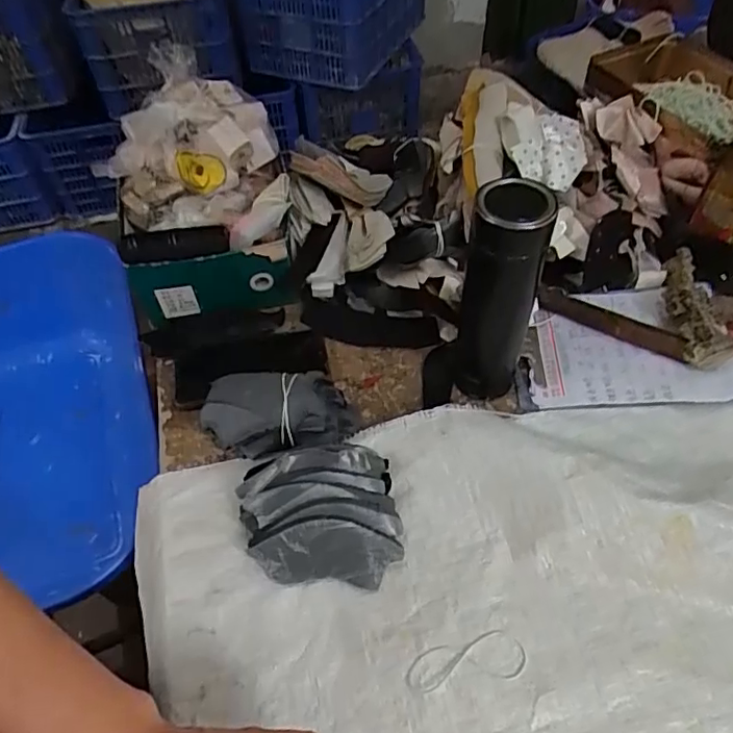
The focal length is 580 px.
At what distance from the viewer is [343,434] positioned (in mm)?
569

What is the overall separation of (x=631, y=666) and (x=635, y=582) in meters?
0.06

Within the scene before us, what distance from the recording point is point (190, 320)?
2.182 ft

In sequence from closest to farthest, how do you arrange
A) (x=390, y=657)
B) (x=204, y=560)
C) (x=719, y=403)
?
(x=390, y=657) < (x=204, y=560) < (x=719, y=403)

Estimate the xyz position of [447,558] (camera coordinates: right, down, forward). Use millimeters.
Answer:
(70, 166, 504)

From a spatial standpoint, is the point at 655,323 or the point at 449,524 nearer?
the point at 449,524

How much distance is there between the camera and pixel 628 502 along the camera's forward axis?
1.608ft

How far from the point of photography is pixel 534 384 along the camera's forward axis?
1.982 ft

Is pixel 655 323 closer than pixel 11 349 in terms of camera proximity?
Yes

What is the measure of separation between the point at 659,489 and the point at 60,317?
906 mm

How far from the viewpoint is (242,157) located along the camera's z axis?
0.68m

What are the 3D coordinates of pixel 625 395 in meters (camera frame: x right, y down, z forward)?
(0.264, 0.029, 0.593)

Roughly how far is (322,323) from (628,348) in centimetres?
33.6

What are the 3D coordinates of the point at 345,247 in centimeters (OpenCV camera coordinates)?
(-2.6, -14.7, 71.5)

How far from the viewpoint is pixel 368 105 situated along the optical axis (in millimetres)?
2056

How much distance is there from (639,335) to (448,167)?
0.30 m

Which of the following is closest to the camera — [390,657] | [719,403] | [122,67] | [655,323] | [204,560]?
[390,657]

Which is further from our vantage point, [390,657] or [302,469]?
[302,469]

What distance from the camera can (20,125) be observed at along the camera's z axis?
5.563 ft

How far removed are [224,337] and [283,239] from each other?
0.12 m

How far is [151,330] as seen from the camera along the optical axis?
0.67 meters

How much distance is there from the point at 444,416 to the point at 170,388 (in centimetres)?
28.9

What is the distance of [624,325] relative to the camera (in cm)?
62.3
